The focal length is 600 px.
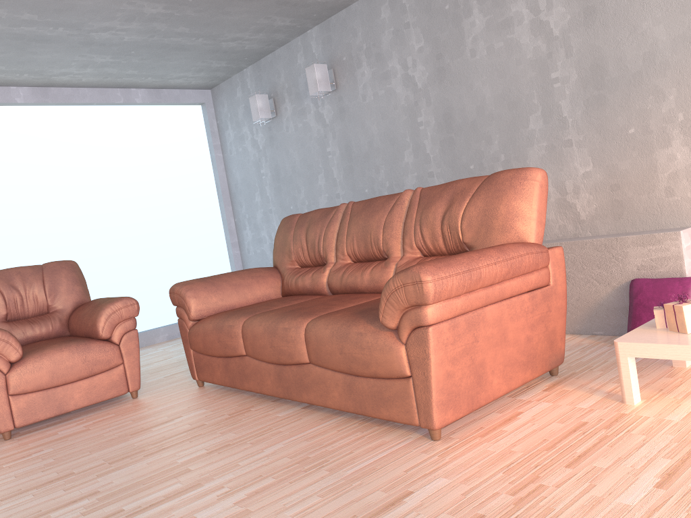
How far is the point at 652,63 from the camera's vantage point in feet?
9.90

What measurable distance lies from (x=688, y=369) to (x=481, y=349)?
3.12 feet

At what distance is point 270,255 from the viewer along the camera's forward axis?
5992 millimetres

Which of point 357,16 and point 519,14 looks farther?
point 357,16

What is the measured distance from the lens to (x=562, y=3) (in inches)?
131

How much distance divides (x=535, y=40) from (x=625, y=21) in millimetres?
522

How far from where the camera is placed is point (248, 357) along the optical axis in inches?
122

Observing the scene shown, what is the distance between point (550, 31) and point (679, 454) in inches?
97.7

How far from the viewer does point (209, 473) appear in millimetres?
2257

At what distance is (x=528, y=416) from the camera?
89.9 inches

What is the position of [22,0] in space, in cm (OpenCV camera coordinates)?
(-192, -154, 356)

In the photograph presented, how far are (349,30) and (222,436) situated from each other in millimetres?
3263

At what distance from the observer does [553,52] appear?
134 inches

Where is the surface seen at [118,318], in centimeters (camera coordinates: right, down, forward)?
(-136, 35, 359)

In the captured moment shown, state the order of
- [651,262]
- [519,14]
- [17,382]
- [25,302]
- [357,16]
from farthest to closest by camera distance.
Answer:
[357,16] → [25,302] → [519,14] → [17,382] → [651,262]

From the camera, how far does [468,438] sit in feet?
7.13

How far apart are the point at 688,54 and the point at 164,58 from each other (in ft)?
12.9

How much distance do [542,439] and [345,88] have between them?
11.2 feet

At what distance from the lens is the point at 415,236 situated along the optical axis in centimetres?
302

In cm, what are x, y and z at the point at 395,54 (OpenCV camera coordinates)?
(36, -147, 430)

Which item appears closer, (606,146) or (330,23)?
(606,146)

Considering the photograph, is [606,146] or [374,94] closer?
[606,146]

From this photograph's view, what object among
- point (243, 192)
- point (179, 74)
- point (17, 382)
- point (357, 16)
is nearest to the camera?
point (17, 382)
